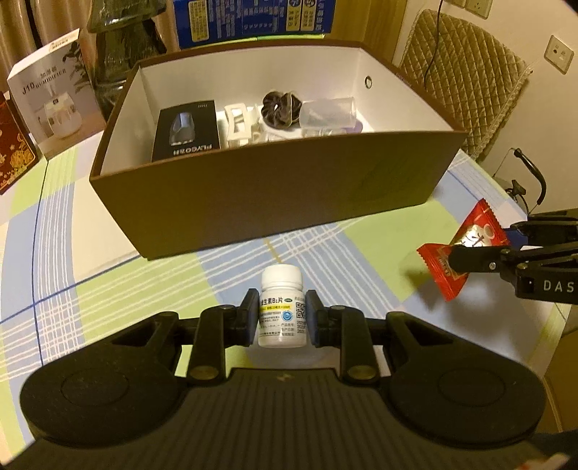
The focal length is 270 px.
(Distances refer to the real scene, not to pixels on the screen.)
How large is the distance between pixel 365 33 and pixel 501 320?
895 mm

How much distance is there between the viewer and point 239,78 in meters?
0.35

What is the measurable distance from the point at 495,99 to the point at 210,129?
2.628ft

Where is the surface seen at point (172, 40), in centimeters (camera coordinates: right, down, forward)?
(-18.7, -31.8, 33.9)

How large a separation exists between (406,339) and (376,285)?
19.0 centimetres

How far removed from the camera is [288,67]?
357 mm

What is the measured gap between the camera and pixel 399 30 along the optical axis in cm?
74.3

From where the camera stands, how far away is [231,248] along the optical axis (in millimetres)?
268

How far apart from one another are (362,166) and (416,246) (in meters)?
0.12

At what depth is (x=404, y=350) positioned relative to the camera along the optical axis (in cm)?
6.5

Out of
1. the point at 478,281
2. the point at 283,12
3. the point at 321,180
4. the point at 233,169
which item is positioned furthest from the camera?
the point at 283,12

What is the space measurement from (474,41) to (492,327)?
816mm

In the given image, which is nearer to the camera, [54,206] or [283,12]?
[54,206]

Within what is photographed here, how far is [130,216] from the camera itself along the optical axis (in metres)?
0.19

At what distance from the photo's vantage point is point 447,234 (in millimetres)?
288

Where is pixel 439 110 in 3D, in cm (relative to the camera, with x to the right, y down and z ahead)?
(17.5, -13.6, 24.6)

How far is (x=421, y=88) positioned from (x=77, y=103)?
1.650 feet

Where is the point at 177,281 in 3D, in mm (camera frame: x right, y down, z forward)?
(-103, 48, 244)

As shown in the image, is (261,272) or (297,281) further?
(261,272)

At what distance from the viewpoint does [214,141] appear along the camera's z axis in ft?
0.94

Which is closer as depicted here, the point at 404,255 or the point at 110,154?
the point at 110,154

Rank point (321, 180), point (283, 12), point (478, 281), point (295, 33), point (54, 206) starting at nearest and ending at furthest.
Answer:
point (321, 180), point (478, 281), point (54, 206), point (283, 12), point (295, 33)

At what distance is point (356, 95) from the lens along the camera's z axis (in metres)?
0.41
